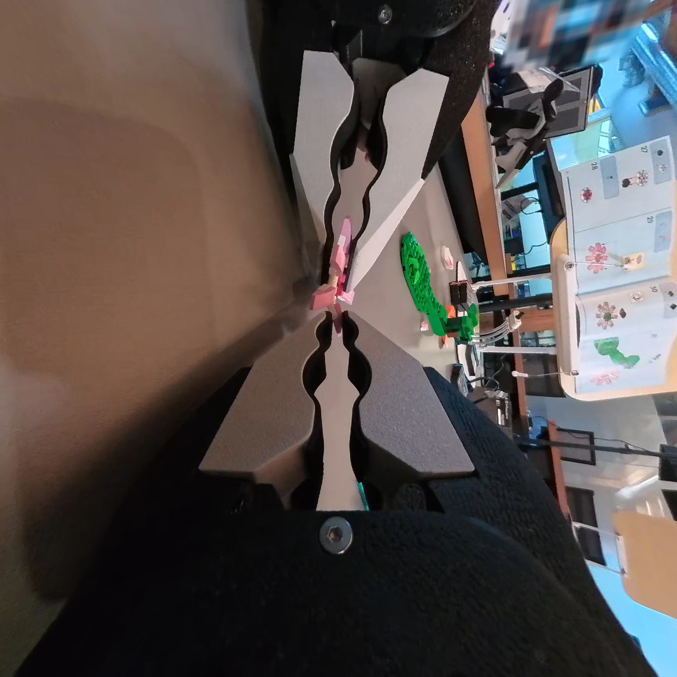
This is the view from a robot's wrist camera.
> How long would a straight line from the surface at column 165, row 155 to the green leaf build at column 420, row 281 be, in millimeters? Use a full sentence.
A string stretched from the surface at column 165, row 155 to the green leaf build at column 420, row 281 would measure 262 mm.
> how much deeper in the frame is the surface at column 587, row 104 than the surface at column 340, row 42
Use millimeters. Use a full sentence.
The distance from the camera to the surface at column 587, row 104 exceeds that to the surface at column 340, row 42 by 1065 mm.
> Please tell me the depth of the surface at column 542, row 315 as seen from the camera. Use millimeters. Use a full sentence.
In this image, the depth of the surface at column 542, row 315 is roughly 2585 mm.
> Compute the depth of the green leaf build at column 420, row 281 in camera coordinates. Use millimeters. Use a full sentence.
The green leaf build at column 420, row 281 lies at roughly 314 mm from the camera.
